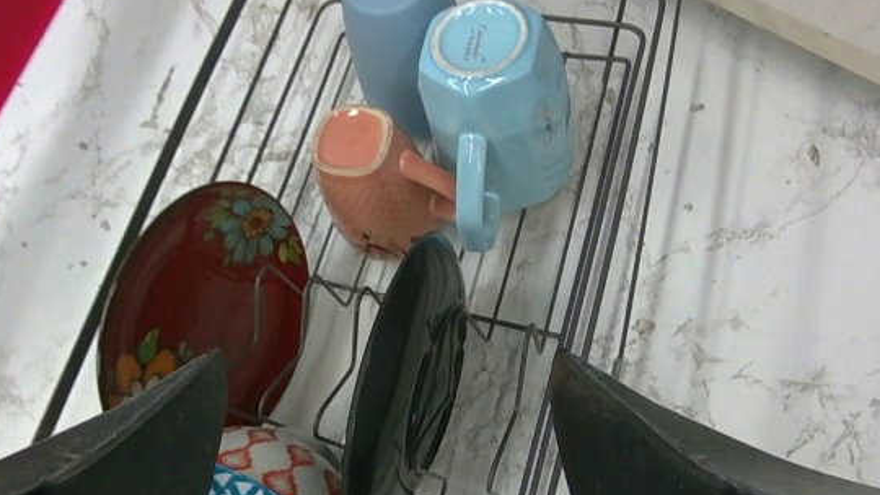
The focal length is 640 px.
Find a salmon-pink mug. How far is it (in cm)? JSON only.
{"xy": [388, 197], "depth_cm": 34.2}
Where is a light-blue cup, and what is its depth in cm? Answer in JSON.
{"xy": [492, 80], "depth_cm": 29.8}
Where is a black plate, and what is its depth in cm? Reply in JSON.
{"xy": [409, 370], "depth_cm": 26.6}
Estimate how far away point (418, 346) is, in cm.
27.0
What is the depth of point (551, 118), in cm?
32.8
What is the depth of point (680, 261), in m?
0.381
